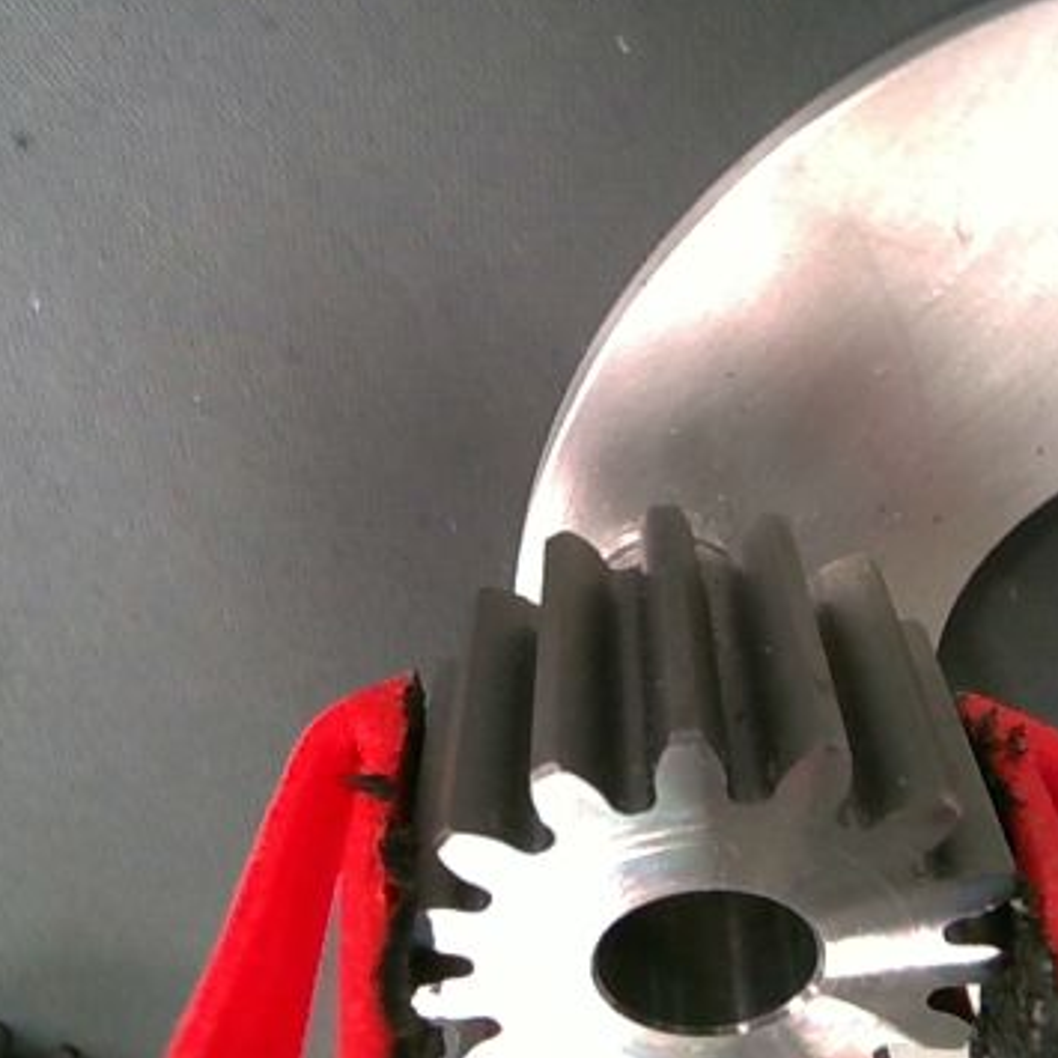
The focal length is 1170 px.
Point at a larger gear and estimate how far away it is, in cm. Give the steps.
Position in the image: (713, 850)
Edges: (420, 815), (998, 832)
Size in pixels = sqrt((998 - 420)^2 + (832 - 815)^2) = 578 px
Real size ≈ 3.8 cm
Distance = focal length * real size / size in pixels = 1170 * 3.8 / 578 = 7.7 cm
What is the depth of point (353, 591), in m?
0.12
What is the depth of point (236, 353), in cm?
11.1
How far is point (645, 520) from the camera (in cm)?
9.6
